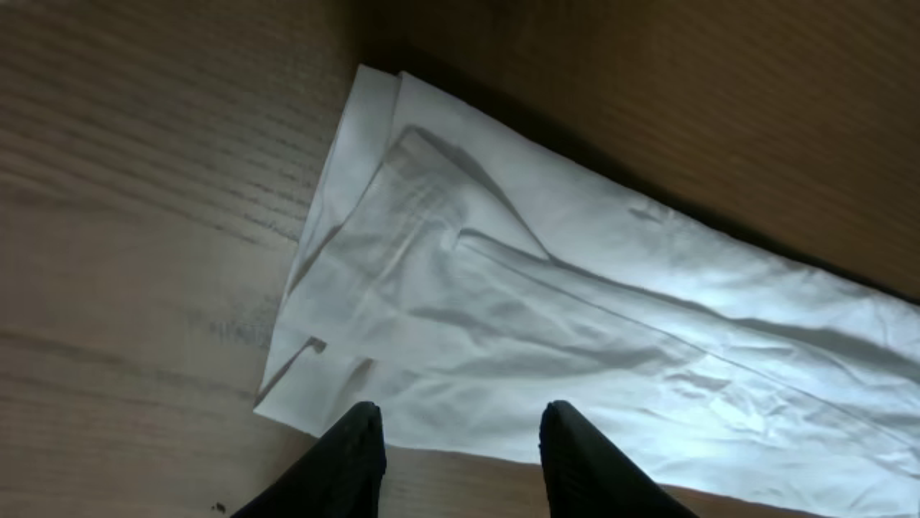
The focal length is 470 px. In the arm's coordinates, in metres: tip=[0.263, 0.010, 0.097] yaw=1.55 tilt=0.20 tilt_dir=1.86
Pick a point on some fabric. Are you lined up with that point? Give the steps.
Fabric: pixel (506, 288)
Where the gripper would land: (417, 264)
Error right in the picture ≈ 0.034 m
Error up in the picture ≈ -0.012 m
Picture right, in the arm's axes = (cos(yaw), sin(yaw)) = (cos(1.55), sin(1.55)) = (0.021, 1.000)
Picture up, in the arm's axes = (-sin(yaw), cos(yaw)) = (-1.000, 0.021)
Move = error right · picture right + error up · picture up = 0.034 · (0.021, 1.000) + (-0.012) · (-1.000, 0.021) = (0.013, 0.034) m
Goal = tip + move = (0.263, 0.010) + (0.013, 0.034) = (0.276, 0.044) m
Length of the move = √(0.013² + 0.034²) = 0.036 m
Lined up (within 0.02 m)? 0.036 ≥ 0.02, so no
